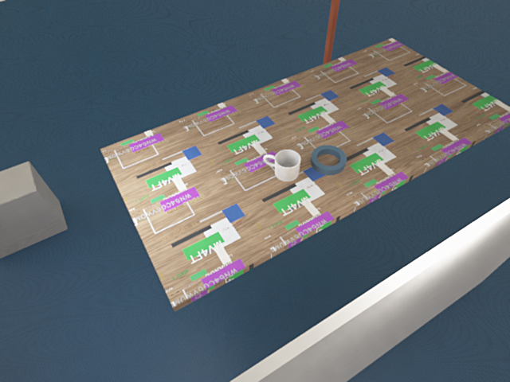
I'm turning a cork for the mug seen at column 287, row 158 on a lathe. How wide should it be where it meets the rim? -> 7.4 cm
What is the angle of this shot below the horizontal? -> 51 deg
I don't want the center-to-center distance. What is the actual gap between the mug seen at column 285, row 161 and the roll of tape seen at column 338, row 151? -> 4.7 cm
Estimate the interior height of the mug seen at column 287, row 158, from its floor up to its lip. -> 5.9 cm
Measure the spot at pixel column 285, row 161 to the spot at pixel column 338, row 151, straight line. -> 17.4 cm
